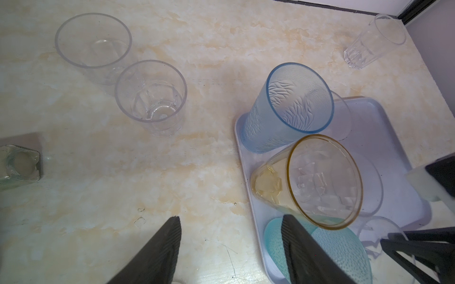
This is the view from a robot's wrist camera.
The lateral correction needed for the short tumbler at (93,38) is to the left.
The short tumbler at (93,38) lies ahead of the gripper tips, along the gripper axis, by 20.9 cm.
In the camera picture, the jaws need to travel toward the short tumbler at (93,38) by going up.
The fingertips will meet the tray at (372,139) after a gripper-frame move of 32.7 cm to the right, 8.3 cm down and 25.3 cm forward.
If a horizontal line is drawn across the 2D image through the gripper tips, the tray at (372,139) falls above it.
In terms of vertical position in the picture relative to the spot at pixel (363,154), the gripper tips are further down.
